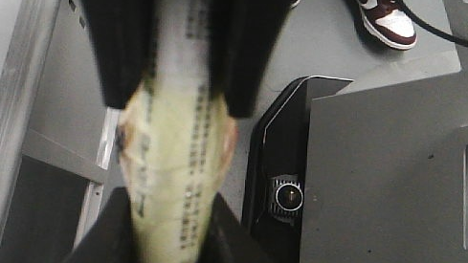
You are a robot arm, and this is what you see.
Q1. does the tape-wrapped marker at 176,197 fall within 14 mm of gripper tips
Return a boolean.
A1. False

